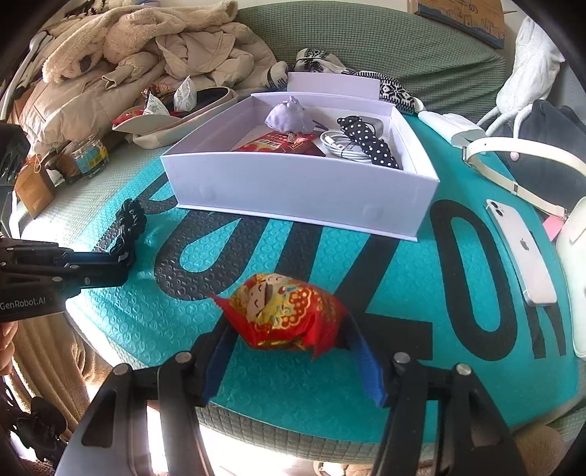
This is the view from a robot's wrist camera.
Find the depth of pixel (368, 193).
0.146 m
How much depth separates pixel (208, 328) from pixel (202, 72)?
0.257 m
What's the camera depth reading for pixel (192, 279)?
0.150 m
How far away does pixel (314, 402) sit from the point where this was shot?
0.098 m
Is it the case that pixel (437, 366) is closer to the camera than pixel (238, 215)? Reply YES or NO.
YES
